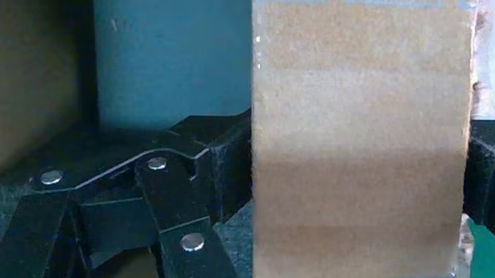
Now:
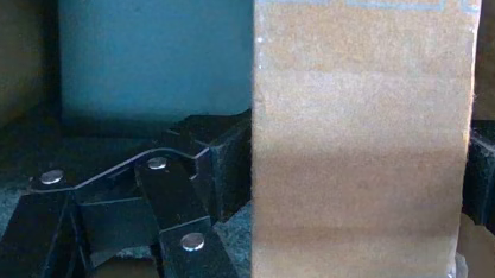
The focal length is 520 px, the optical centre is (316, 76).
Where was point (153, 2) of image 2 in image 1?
[173, 30]
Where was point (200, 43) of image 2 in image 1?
[213, 62]
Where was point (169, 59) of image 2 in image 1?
[188, 77]
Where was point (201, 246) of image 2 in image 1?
on the gripper
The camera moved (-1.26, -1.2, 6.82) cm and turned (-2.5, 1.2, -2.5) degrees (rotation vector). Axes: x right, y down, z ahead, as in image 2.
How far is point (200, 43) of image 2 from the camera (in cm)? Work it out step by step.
Match in image 1: (213, 62)
Lens distortion: small
Corrected for the turn = (213, 62) rotated by (2.5, -1.2, 2.5) degrees = (203, 34)
Shift in y = 34 - 43 = -9 px, too small to triangulate
Depth by eye ≈ 37.5 cm
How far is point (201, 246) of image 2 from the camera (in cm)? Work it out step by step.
Match in image 1: it moves with the camera, so can't triangulate
Depth by eye ≈ 8.5 cm
